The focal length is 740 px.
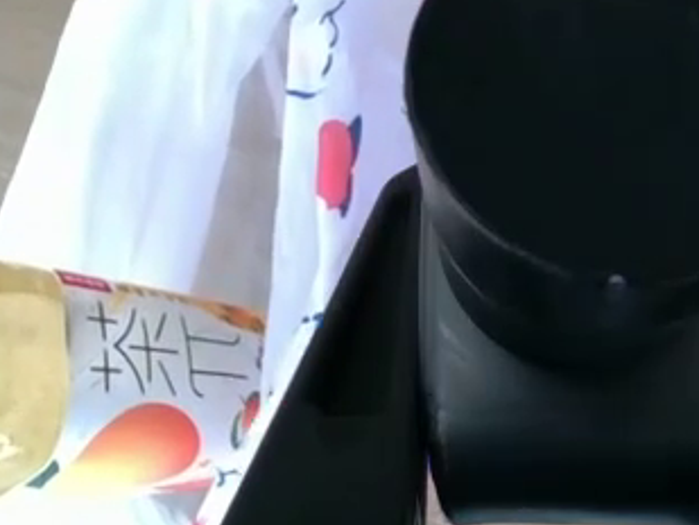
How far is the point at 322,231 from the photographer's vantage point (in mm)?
224

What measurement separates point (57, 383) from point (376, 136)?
112 millimetres

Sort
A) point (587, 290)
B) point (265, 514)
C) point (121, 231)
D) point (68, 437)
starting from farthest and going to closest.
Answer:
point (121, 231) > point (68, 437) > point (265, 514) > point (587, 290)

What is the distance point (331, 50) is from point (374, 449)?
0.175m

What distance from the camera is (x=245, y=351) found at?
10.74 inches

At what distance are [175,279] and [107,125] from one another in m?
0.072

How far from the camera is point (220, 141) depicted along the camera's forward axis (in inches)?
13.38

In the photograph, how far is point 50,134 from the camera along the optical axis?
1.004ft

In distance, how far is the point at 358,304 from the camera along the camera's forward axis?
0.316ft

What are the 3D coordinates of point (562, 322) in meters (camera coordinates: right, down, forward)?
(0.018, 0.005, 0.062)

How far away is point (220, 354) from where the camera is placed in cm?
26.3

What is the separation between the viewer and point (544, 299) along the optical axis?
0.058 meters

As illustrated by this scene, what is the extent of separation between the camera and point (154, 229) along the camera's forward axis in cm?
32.8

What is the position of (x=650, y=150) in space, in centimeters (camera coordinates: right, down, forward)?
(2.3, -0.8, 5.2)

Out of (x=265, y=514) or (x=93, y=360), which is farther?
(x=93, y=360)

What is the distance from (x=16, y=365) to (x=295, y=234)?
0.082 meters

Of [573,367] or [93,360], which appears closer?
[573,367]

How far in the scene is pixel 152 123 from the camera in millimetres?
317

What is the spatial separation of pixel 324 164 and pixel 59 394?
96 millimetres

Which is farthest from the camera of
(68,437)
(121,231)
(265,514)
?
(121,231)

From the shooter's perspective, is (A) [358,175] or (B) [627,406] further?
(A) [358,175]

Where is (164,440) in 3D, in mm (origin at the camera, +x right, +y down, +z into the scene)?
(-55, 54, 241)

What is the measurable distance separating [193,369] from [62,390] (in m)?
0.045
